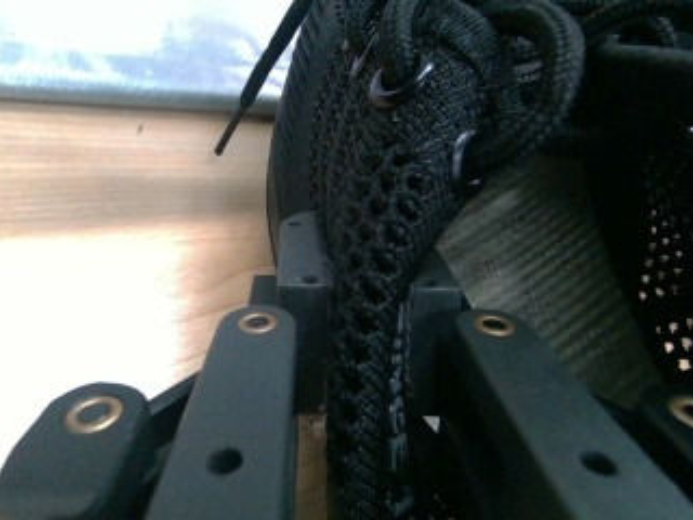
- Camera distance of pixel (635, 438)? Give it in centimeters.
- 6.4 cm
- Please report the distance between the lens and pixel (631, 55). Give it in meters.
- 0.085 m
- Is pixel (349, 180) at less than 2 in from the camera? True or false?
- false
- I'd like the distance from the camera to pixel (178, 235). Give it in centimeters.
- 15.4 cm
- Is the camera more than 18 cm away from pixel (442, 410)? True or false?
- false
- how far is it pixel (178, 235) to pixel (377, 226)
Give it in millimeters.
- 96 mm
